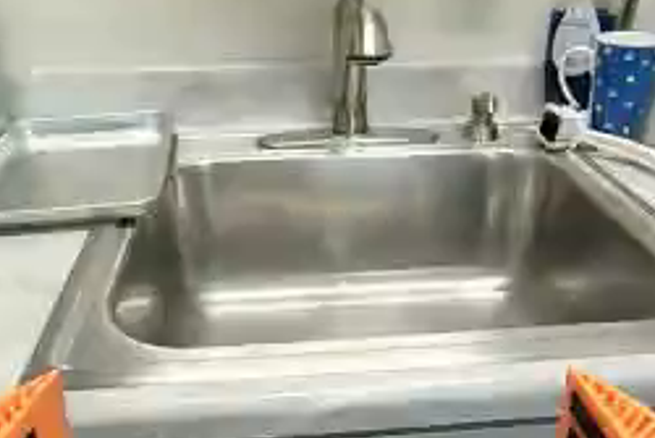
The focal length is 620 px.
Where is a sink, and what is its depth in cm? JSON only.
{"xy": [389, 250], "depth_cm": 91.3}
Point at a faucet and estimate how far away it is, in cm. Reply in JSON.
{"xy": [357, 53], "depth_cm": 64.0}
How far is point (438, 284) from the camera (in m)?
0.913
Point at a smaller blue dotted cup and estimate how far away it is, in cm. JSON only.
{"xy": [627, 82], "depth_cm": 81.8}
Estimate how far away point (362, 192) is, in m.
0.879
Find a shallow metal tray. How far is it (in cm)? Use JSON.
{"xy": [61, 174], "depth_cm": 78.9}
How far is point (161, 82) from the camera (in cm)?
91.8
